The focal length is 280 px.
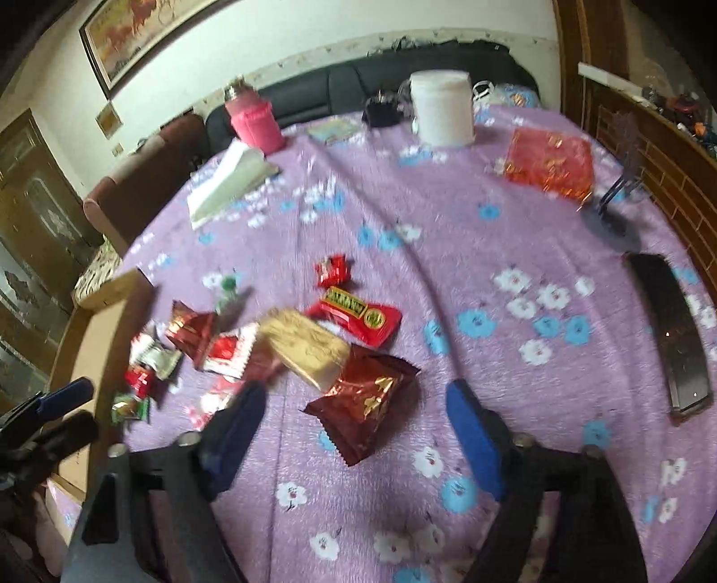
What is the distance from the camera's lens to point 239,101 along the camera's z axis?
1.209 ft

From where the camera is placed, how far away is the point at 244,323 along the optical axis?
0.754 ft

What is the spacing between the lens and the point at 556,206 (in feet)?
0.698

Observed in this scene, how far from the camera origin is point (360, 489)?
0.439 ft

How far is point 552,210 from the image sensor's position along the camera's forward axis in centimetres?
21.1

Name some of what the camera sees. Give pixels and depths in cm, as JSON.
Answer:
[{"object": "black sofa", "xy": [403, 76], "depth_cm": 96.0}, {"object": "pink bottle", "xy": [253, 119], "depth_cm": 39.7}, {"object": "purple floral tablecloth", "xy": [471, 278], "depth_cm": 19.6}]

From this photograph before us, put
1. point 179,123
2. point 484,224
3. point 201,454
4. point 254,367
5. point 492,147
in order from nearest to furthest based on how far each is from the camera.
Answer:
point 201,454 < point 254,367 < point 484,224 < point 492,147 < point 179,123

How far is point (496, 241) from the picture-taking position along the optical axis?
209 mm

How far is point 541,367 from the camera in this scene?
143mm

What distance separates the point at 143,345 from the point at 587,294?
40.5 centimetres

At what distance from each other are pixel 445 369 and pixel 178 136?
1.875 m

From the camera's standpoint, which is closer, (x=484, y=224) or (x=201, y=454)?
(x=201, y=454)

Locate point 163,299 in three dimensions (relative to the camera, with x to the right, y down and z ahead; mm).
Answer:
(-243, -12, 292)

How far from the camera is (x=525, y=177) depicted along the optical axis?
23.7 cm

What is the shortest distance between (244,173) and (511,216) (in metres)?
0.384

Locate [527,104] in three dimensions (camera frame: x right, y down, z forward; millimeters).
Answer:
(653, -770, 665)

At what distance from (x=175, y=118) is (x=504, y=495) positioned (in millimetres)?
2147

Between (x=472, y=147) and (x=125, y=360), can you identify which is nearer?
(x=125, y=360)
